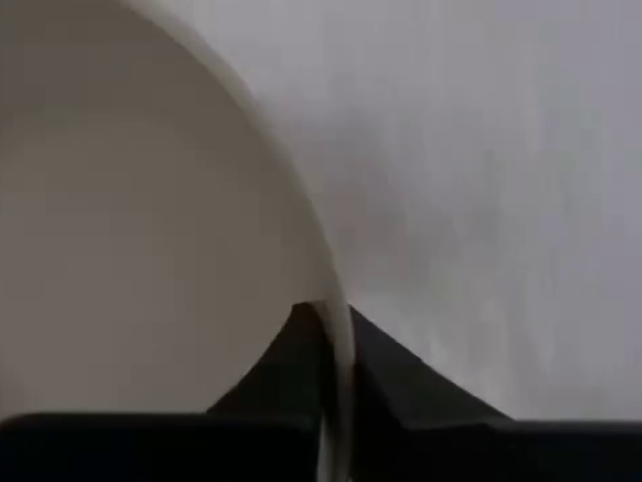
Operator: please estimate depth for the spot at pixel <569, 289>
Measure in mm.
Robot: 153 mm
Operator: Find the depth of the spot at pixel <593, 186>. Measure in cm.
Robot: 14.6 cm
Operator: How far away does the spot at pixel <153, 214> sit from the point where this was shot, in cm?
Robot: 13.5 cm
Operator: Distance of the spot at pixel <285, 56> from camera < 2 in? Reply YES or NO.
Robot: NO
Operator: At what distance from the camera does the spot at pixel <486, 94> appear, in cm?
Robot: 14.2 cm
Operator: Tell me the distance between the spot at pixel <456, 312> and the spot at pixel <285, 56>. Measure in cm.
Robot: 10.5 cm
